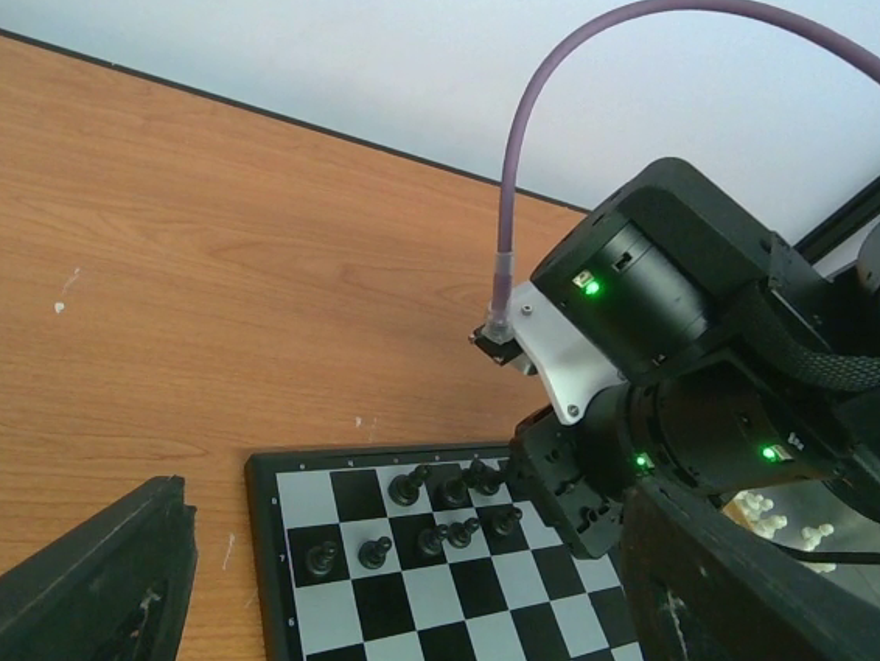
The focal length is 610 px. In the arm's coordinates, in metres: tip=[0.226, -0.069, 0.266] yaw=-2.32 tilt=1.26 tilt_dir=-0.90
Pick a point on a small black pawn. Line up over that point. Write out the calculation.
Small black pawn: at (372, 554)
Going straight down, the gripper lands: below the image
Gap right in the image ≈ 0.083 m
Gap up in the image ≈ 0.096 m
Image right, in the arm's axes = (cos(yaw), sin(yaw)) = (cos(-2.32), sin(-2.32)) = (-0.681, -0.732)
Image up, in the arm's axes = (-sin(yaw), cos(yaw)) = (0.732, -0.681)
Move = gap right × image right + gap up × image up = 0.083 × (-0.681, -0.732) + 0.096 × (0.732, -0.681) = (0.014, -0.126) m
Target = tip + move = (0.226, -0.069) + (0.014, -0.126) = (0.240, -0.195) m
Distance to move = √(0.014² + (-0.126)²) = 0.127 m
Lined up before the move (within 0.02 m)? 0.127 ≥ 0.02, so no
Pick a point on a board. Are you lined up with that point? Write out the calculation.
Board: at (507, 601)
Going straight down, the gripper lands: below the image
Gap right in the image ≈ 0.173 m
Gap up in the image ≈ 0.087 m
Image right, in the arm's axes = (cos(yaw), sin(yaw)) = (cos(-2.32), sin(-2.32)) = (-0.681, -0.732)
Image up, in the arm's axes = (-sin(yaw), cos(yaw)) = (0.732, -0.681)
Move = gap right × image right + gap up × image up = 0.173 × (-0.681, -0.732) + 0.087 × (0.732, -0.681) = (-0.054, -0.186) m
Target = tip + move = (0.226, -0.069) + (-0.054, -0.186) = (0.172, -0.255) m
Distance to move = √((-0.054)² + (-0.186)²) = 0.194 m
Lined up (within 0.02 m)? 0.194 ≥ 0.02, so no
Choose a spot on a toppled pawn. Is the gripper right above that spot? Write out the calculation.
Toppled pawn: at (403, 489)
Going straight down, the gripper lands: below the image
Gap right in the image ≈ 0.102 m
Gap up in the image ≈ 0.140 m
Image right, in the arm's axes = (cos(yaw), sin(yaw)) = (cos(-2.32), sin(-2.32)) = (-0.681, -0.732)
Image up, in the arm's axes = (-sin(yaw), cos(yaw)) = (0.732, -0.681)
Move = gap right × image right + gap up × image up = 0.102 × (-0.681, -0.732) + 0.140 × (0.732, -0.681) = (0.033, -0.170) m
Target = tip + move = (0.226, -0.069) + (0.033, -0.170) = (0.259, -0.239) m
Distance to move = √(0.033² + (-0.170)²) = 0.173 m
Lined up (within 0.02 m)? 0.173 ≥ 0.02, so no
